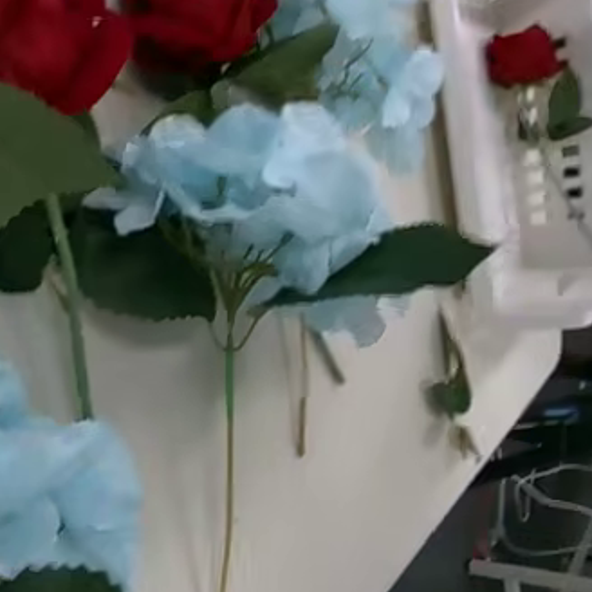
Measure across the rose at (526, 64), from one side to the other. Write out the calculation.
Real size ≈ 6.0 cm
Opposite edges: (517, 32), (532, 84)
Size in pixels = √((532 − 517)² + (84 − 32)²) = 54 px
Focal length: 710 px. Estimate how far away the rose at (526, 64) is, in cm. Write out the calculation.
Depth = focal length × real size ÷ size in pixels = 710 × 6.0 ÷ 54 = 78.9 cm
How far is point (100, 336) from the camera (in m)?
0.34
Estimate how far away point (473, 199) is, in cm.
66.6
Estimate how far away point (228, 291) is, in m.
0.36
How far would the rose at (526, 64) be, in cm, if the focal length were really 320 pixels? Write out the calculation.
Depth = focal length × real size ÷ size in pixels = 320 × 6.0 ÷ 54 = 35.6 cm
